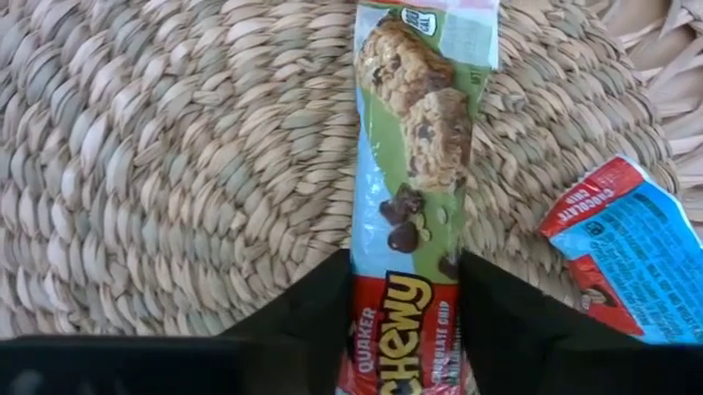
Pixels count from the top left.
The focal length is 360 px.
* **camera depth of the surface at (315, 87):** 4.5 inches
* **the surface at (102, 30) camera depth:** 4.2 inches
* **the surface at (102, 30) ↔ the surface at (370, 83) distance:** 3.4 inches
